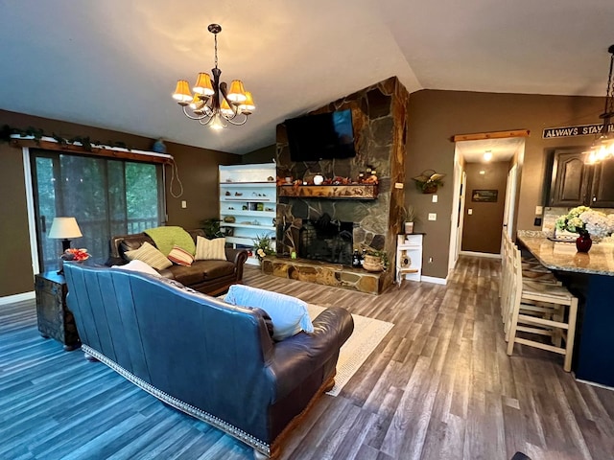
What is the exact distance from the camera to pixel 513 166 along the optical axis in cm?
562

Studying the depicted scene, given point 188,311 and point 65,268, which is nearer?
point 188,311

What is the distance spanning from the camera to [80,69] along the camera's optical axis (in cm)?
315

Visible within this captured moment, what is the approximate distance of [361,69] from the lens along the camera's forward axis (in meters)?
4.02

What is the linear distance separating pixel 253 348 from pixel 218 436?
0.84m

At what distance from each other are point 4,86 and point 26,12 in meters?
1.40

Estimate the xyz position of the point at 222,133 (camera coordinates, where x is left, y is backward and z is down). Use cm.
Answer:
(162, -559, -184)

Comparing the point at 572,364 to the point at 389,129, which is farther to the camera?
the point at 389,129

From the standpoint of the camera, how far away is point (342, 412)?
2.02 meters

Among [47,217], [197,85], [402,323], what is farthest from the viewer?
[47,217]

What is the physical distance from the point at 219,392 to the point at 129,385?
3.71ft

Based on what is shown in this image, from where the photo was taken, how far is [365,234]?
486 centimetres

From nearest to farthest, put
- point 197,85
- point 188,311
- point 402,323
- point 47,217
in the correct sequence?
1. point 188,311
2. point 197,85
3. point 402,323
4. point 47,217

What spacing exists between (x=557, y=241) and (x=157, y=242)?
5170mm

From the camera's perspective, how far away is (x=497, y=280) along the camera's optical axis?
205 inches

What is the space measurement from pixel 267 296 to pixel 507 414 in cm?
184

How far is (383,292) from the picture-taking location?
14.8ft

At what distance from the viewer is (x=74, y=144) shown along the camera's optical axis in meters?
4.15

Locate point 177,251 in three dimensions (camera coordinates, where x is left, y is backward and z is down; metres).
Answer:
(1.78, -4.05, 0.30)

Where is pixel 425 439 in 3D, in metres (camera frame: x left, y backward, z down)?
(-0.73, -1.79, 1.28)

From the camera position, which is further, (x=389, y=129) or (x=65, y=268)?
(x=389, y=129)

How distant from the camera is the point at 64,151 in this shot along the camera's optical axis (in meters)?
4.16

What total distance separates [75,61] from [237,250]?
286cm
